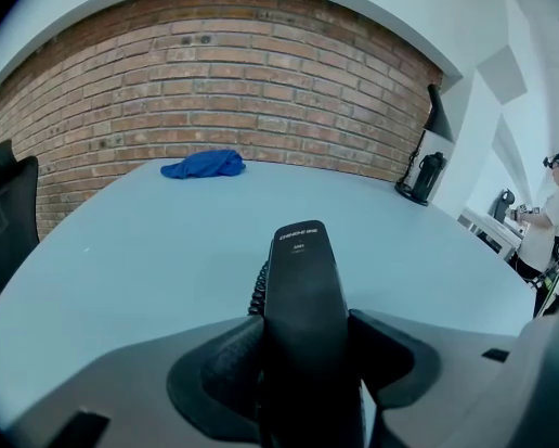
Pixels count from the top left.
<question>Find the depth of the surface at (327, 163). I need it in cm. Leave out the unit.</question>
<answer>67</answer>
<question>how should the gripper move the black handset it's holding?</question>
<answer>firm grip, don't yank the cord</answer>
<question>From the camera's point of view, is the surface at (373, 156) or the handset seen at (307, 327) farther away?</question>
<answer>surface at (373, 156)</answer>
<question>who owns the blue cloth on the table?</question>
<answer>Can't tell who owns it from the photo.</answer>
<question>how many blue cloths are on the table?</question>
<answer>There's one blue cloth on the table.</answer>
